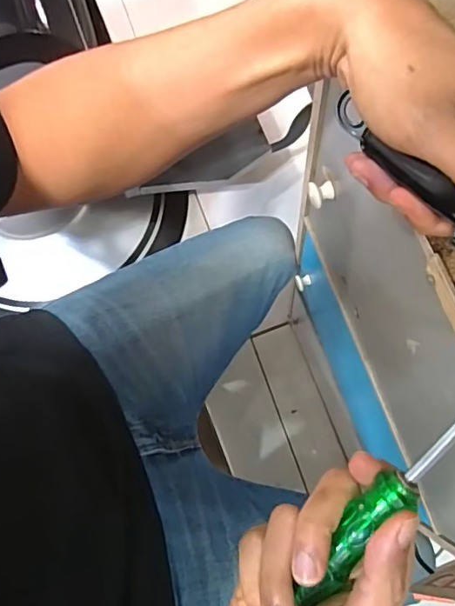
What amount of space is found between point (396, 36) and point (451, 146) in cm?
5.6

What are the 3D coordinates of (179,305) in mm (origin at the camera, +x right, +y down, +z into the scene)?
(-52, 5, 622)

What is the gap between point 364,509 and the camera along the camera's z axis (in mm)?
244

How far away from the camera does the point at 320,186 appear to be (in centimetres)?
46.1

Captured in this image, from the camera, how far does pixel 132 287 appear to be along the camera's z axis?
0.63 m

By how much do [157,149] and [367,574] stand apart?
0.893 ft

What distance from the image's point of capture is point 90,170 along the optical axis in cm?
36.0

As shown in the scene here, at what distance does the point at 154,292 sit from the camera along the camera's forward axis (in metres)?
0.61

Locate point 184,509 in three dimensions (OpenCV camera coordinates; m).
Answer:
(-0.040, 0.216, 0.536)

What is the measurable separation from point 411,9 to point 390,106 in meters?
0.04

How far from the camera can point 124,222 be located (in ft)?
3.97

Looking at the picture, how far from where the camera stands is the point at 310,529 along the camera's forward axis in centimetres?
24.2

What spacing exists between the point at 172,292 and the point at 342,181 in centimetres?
25.4

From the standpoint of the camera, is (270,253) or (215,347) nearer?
(215,347)

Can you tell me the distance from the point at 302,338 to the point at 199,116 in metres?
0.76

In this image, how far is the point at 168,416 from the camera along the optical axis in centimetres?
57.1

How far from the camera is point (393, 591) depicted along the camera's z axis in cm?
22.4

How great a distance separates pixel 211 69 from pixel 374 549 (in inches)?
10.30

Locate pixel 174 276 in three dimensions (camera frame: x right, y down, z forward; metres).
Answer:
(-0.060, -0.031, 0.644)
